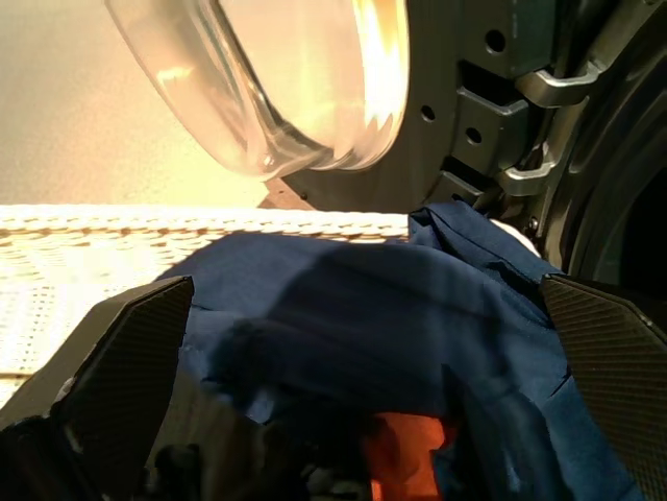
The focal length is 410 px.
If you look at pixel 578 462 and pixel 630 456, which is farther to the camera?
pixel 578 462

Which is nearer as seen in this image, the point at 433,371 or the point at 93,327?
the point at 93,327

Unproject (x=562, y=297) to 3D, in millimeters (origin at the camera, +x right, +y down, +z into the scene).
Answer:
(51, 11, 91)

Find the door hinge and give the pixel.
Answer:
(542,94)

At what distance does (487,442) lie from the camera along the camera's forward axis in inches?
6.90

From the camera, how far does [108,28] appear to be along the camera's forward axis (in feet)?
3.626

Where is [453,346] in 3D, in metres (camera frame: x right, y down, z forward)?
(0.060, 0.048, 0.201)

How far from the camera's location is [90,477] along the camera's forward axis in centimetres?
6.7

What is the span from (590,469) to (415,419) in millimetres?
73

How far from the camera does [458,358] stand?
7.79 inches

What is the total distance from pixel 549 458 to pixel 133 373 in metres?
0.170

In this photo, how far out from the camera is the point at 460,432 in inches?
7.26

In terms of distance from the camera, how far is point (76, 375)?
0.068 metres

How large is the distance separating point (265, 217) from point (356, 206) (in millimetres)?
126

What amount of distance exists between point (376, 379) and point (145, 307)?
137mm

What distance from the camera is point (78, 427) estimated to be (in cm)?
6.6

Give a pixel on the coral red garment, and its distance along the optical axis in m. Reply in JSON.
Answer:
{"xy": [401, 459], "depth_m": 0.188}

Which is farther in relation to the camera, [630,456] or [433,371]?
[433,371]

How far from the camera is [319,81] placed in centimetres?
25.4
